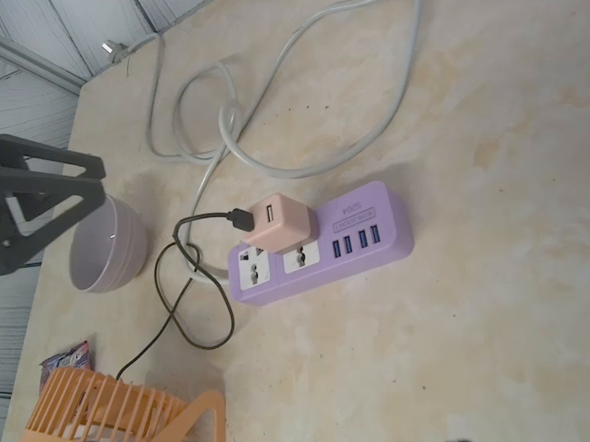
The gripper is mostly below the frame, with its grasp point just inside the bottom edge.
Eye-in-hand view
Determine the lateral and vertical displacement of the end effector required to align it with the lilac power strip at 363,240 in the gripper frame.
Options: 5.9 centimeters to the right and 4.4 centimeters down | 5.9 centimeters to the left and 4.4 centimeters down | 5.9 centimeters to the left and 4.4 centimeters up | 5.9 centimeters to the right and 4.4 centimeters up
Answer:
5.9 centimeters to the right and 4.4 centimeters down
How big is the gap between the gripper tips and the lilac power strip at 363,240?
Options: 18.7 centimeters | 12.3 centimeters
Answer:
18.7 centimeters
